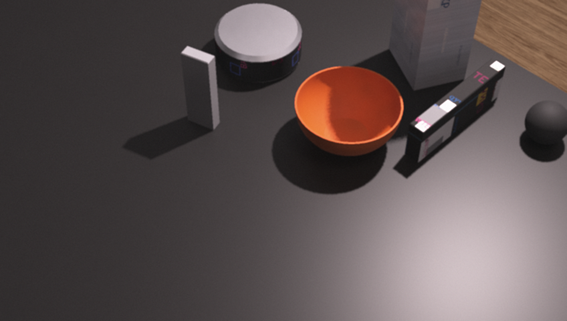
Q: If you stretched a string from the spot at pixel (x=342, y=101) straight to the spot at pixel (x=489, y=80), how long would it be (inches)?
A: 5.3
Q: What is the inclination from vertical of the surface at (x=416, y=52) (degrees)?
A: 1
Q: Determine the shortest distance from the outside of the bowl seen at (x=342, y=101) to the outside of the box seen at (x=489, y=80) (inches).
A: 0.3
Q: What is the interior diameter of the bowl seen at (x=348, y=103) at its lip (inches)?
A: 3.6
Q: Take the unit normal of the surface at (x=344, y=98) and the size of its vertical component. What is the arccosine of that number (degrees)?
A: 45
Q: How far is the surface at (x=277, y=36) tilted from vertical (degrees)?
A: 90
